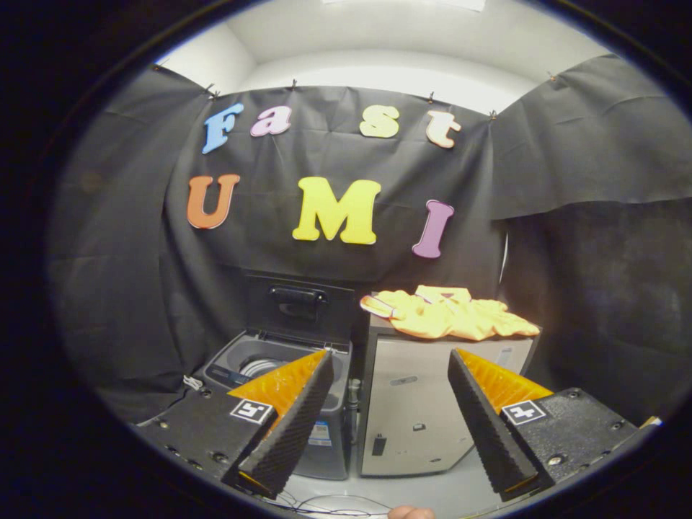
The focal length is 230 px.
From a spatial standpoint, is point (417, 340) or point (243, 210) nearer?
point (417, 340)

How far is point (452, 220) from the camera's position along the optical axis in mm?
955

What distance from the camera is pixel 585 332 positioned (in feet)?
1.307

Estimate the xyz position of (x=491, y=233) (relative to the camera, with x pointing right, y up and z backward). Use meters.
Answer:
(0.666, 0.146, -0.922)

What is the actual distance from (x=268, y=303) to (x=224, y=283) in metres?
0.488

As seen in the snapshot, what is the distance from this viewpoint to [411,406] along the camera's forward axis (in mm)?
379

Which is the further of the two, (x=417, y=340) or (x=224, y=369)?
(x=224, y=369)

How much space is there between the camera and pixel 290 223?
100.0 cm

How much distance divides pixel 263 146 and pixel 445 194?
93.3cm

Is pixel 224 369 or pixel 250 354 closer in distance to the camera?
pixel 224 369

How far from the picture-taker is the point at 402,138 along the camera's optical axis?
94.2 cm

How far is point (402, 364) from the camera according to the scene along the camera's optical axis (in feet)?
1.229

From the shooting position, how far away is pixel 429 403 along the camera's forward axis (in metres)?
0.375

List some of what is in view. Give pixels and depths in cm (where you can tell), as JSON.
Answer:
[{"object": "pale cabinet", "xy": [425, 411], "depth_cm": 37.7}, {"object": "grey washing machine", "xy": [337, 432]}]

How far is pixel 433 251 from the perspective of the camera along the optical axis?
973mm

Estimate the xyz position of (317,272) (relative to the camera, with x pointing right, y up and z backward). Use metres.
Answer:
(-0.126, -0.065, -1.008)

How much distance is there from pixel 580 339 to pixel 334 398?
2.619ft

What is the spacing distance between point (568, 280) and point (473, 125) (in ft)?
3.363
